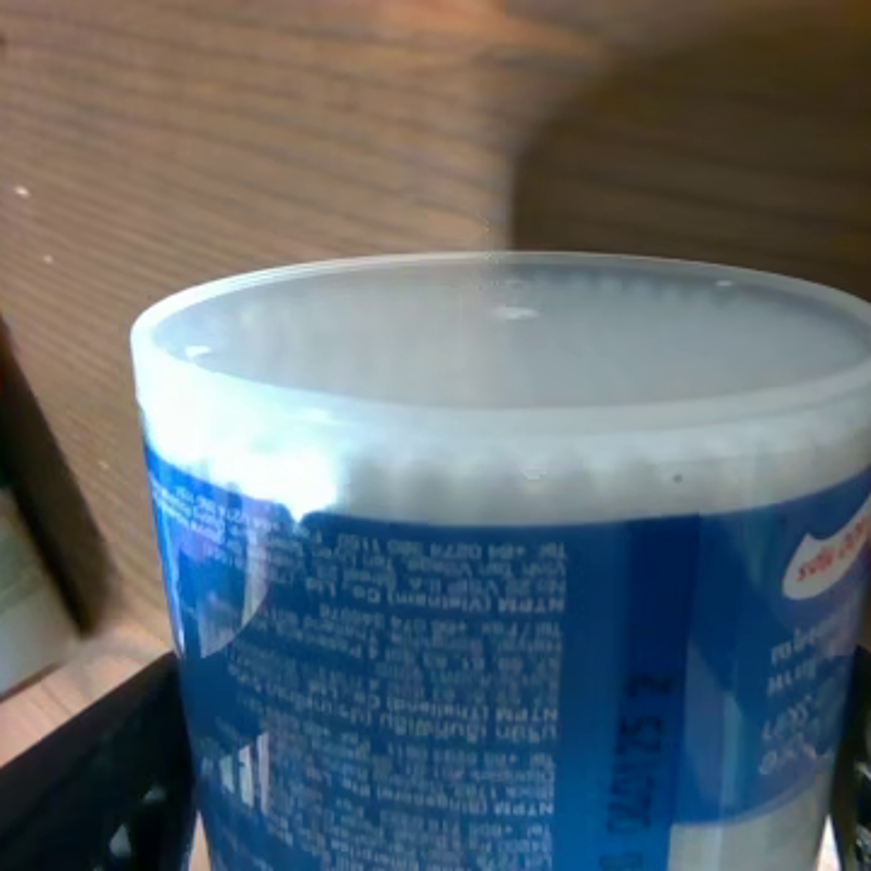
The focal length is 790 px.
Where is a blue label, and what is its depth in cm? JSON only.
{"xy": [492, 698], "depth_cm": 6.3}
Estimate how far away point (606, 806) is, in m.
0.066
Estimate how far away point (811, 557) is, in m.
0.068
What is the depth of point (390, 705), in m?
0.064
